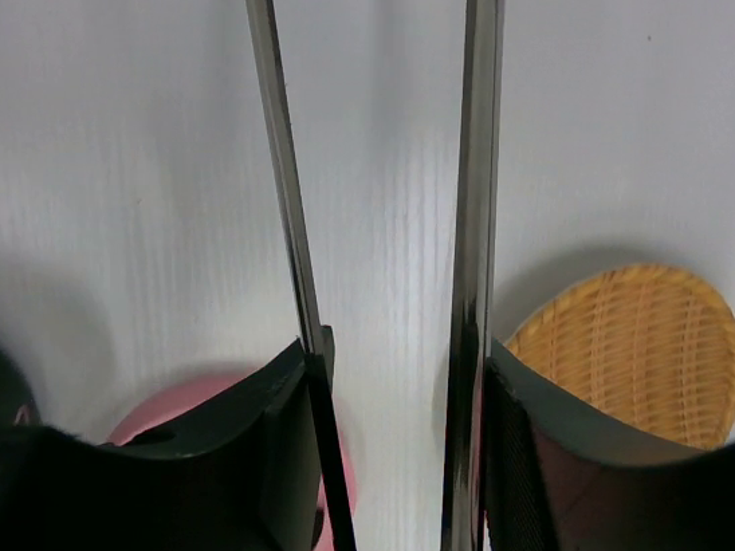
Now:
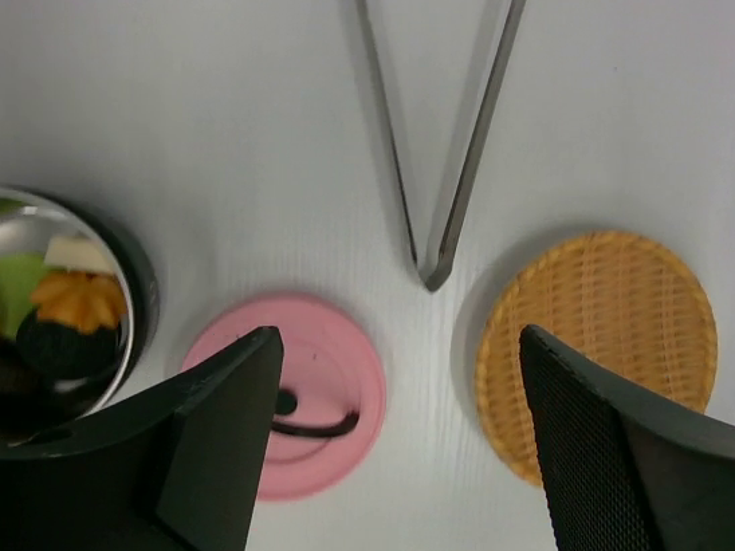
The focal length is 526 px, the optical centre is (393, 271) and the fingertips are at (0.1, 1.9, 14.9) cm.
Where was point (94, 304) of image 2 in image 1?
out of view
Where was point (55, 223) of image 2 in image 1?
out of view
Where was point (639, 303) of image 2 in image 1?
[657, 339]
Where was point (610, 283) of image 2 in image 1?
[627, 322]
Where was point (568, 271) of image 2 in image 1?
[577, 317]
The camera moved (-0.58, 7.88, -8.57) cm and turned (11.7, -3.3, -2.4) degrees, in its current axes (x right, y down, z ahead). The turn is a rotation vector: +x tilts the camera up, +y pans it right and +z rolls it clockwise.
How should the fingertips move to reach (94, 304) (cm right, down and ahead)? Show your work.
In image 1: out of view, so can't triangulate
Depth ≈ 25.9 cm
Right of the camera ≈ -14.9 cm
Down from the camera ≈ 1.7 cm
From the fingertips = (right, down, depth) − fingertips = (-14.9, 1.7, 25.9) − (0.1, 1.9, 14.9) = (-15.0, -0.2, 11.0) cm
Between the fingers? no
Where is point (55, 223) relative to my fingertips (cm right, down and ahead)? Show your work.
In image 1: out of view, so can't triangulate
Depth ≈ 26.8 cm
Right of the camera ≈ -17.4 cm
Down from the camera ≈ -2.5 cm
From the fingertips = (right, down, depth) − fingertips = (-17.4, -2.5, 26.8) − (0.1, 1.9, 14.9) = (-17.5, -4.4, 11.9) cm
Between the fingers? no
